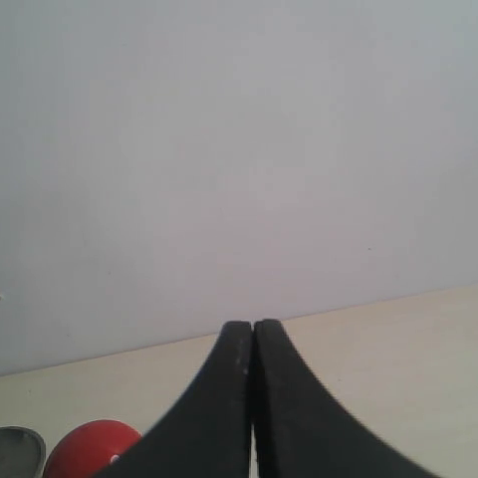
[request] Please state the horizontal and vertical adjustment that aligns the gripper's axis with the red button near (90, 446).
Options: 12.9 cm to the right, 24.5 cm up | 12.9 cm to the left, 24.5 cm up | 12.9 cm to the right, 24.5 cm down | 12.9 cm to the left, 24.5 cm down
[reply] 12.9 cm to the left, 24.5 cm down
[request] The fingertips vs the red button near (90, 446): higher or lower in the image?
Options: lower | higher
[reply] higher
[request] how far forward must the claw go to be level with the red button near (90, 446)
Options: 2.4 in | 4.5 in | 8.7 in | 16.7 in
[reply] 8.7 in
